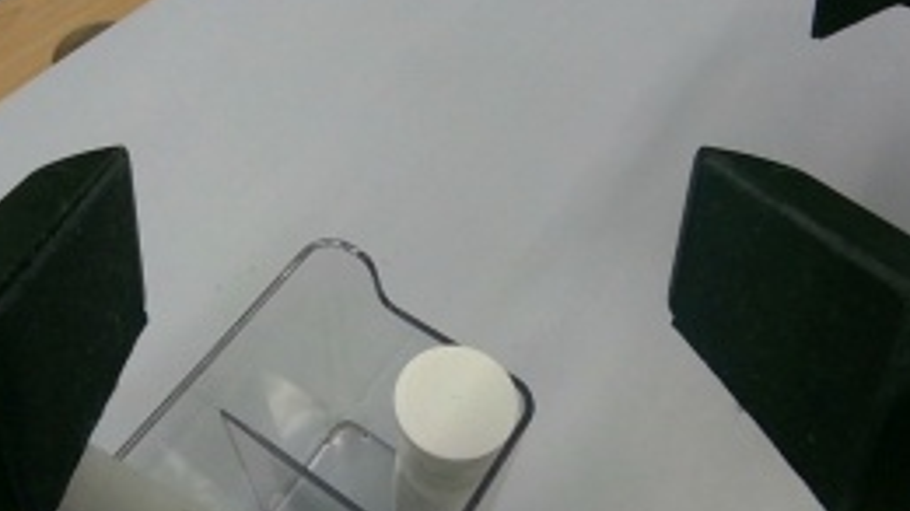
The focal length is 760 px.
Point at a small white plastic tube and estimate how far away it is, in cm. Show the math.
Position in the image: (460, 407)
Endpoints: (397, 410), (485, 468)
Apparent size = √((485 - 397)² + (468 - 410)²) = 105 px
Actual size ≈ 2.2 cm
Depth = focal length × actual size / apparent size = 760 × 2.2 / 105 = 15.9 cm
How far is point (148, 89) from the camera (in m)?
0.36
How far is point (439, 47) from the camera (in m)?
0.37
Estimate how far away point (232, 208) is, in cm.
31.7
